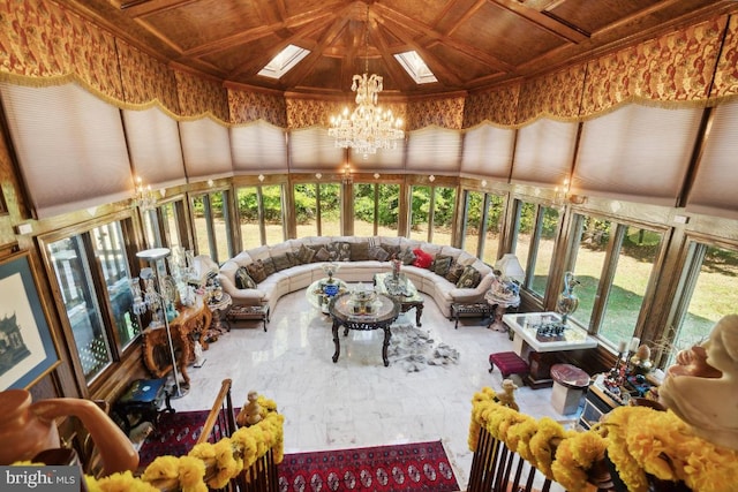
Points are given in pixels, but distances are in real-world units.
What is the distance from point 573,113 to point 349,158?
5084 mm

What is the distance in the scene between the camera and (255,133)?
7613mm

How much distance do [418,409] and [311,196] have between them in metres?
6.38

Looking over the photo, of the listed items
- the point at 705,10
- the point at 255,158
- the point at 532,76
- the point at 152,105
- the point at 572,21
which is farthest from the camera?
the point at 255,158

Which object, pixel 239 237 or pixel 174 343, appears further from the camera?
pixel 239 237

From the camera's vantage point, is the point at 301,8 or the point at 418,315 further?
the point at 418,315

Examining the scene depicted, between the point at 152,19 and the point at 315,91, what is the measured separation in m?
4.30

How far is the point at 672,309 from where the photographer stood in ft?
12.2

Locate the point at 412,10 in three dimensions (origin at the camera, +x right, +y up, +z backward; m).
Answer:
(0.62, 3.39, -4.67)

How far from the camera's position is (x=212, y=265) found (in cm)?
553

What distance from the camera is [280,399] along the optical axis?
446 cm

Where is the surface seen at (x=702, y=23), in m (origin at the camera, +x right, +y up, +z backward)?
(3.43, 2.28, -3.33)

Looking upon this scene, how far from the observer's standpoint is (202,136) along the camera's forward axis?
6371mm

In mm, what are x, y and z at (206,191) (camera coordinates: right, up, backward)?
(-3318, 1110, -6637)

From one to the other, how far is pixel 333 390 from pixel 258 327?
7.74 feet

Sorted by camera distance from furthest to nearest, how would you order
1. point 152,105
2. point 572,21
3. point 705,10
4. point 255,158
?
point 255,158, point 152,105, point 572,21, point 705,10

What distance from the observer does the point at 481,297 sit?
6.57 meters

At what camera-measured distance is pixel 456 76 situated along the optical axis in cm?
698

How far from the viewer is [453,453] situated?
145 inches

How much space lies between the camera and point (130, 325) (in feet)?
15.2

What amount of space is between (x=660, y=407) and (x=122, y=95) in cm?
604

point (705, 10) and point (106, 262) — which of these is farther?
point (106, 262)

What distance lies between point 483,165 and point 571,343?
13.8ft
